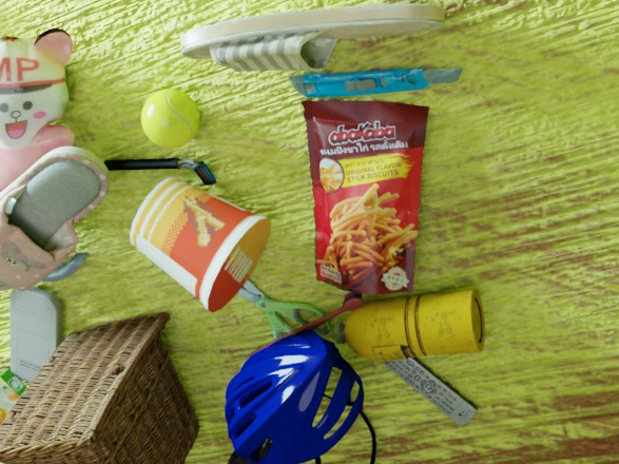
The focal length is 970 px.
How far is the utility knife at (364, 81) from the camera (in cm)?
101.1
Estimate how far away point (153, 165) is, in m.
1.129
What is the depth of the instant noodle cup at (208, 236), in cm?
110.9
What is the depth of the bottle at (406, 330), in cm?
108.9
